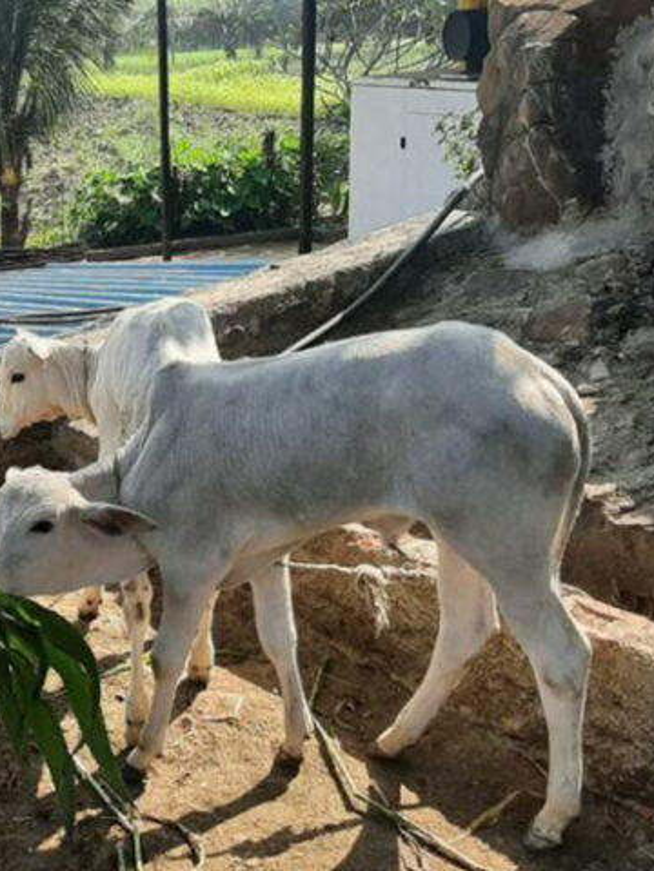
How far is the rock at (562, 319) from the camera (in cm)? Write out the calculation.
Edges: (525, 322), (590, 322)
Actual span ≈ 29.5 cm
Span in pixels = 590 − 525 = 65 px
Focal length ≈ 1310 px
Depth = focal length × actual span / span in pixels = 1310 × 29.5 / 65 = 594.5 cm
